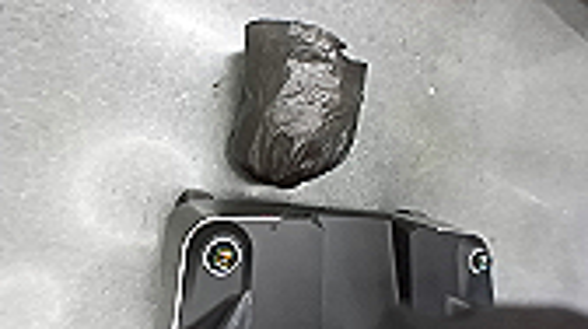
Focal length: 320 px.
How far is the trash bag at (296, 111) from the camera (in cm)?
64.2
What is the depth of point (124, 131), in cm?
69.2
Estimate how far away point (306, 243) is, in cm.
53.8
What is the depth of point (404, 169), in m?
0.999
